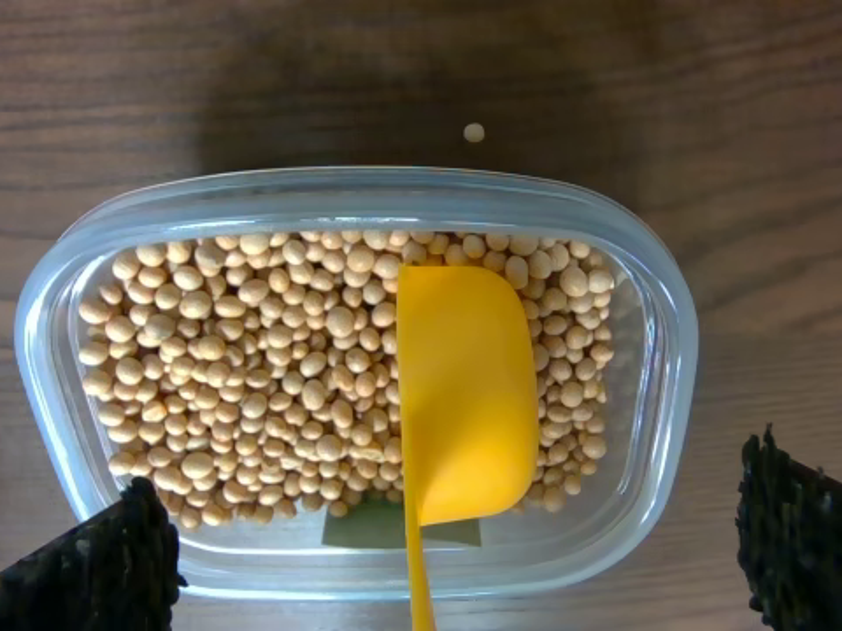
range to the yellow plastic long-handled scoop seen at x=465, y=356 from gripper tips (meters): 0.05
